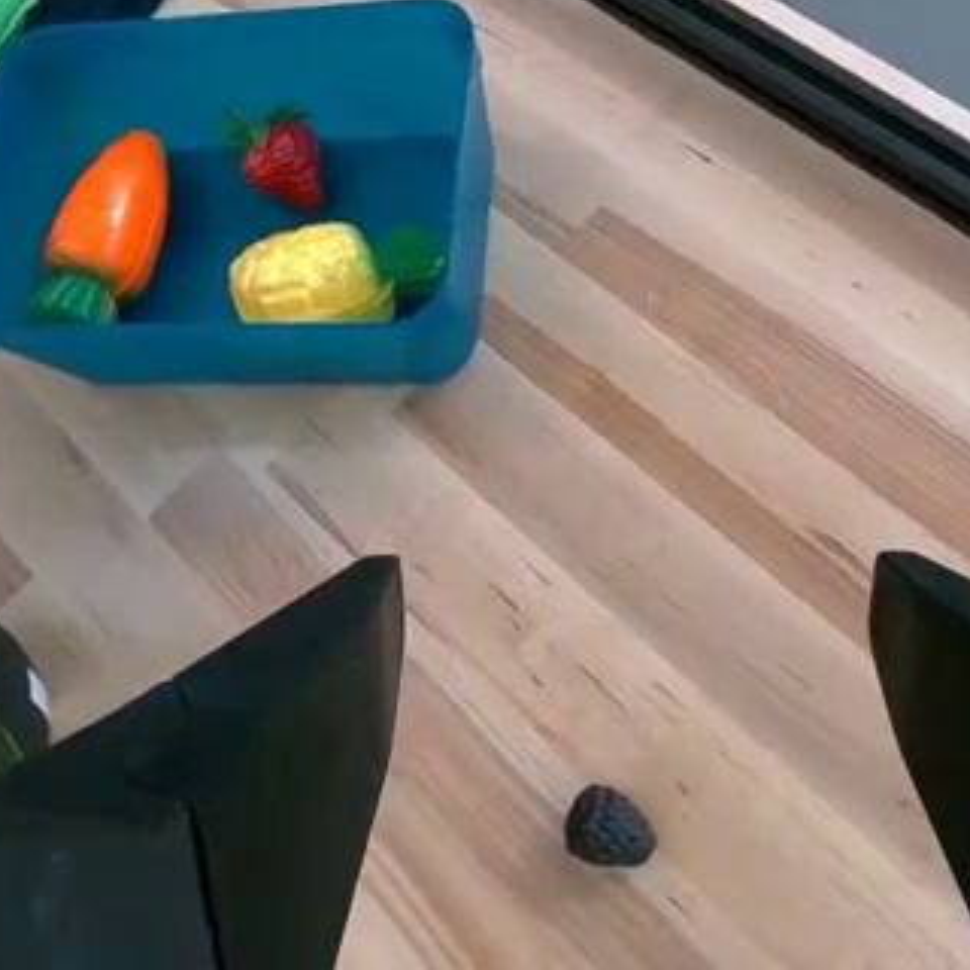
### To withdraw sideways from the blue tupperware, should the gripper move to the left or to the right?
Right

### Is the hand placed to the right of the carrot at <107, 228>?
Yep

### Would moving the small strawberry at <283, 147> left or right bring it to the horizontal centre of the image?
Right

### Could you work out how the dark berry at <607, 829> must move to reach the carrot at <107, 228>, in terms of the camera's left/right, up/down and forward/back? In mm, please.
186 millimeters left; 194 millimeters up; 83 millimeters forward

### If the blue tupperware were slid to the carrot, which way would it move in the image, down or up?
Down

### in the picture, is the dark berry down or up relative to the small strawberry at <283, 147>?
Down

